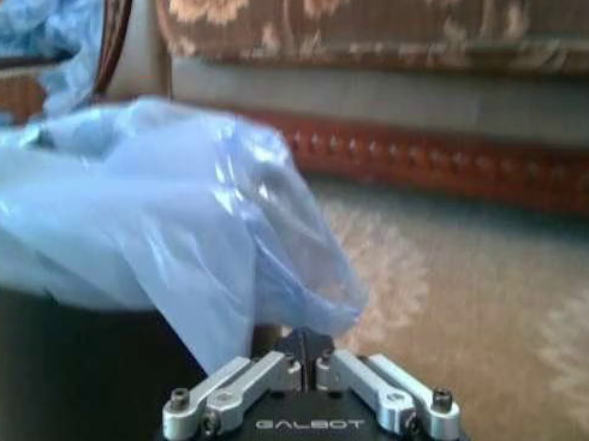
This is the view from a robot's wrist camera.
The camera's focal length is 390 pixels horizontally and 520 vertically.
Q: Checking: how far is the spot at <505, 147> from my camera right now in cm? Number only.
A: 69.7
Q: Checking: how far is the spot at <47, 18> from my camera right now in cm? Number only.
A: 128.9
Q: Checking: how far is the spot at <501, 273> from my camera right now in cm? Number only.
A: 67.8
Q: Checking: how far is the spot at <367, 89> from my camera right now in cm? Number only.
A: 75.4
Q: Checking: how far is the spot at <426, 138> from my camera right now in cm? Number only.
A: 73.7
